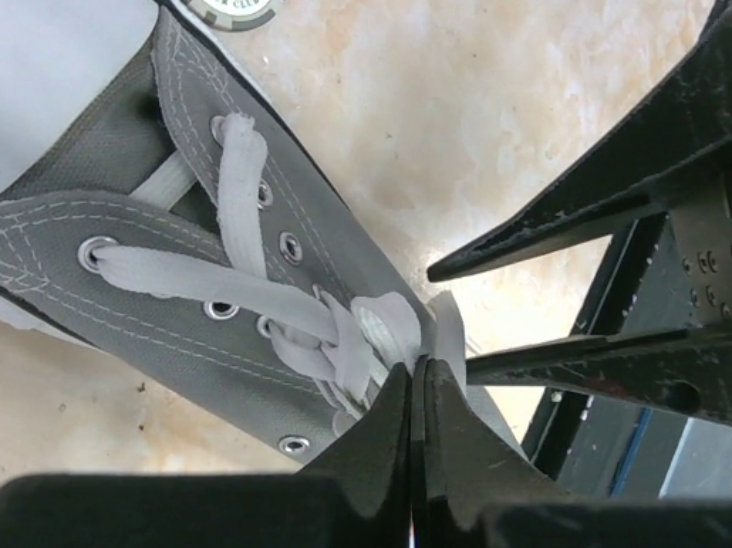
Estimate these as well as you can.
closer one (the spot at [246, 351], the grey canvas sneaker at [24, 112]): the grey canvas sneaker at [24, 112]
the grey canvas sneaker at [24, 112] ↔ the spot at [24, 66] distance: 1 cm
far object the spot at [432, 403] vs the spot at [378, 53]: the spot at [378, 53]
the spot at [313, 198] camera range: 18 cm
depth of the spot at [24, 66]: 13 cm
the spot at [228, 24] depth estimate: 20 cm
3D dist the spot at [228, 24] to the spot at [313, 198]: 6 cm
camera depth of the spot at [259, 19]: 20 cm
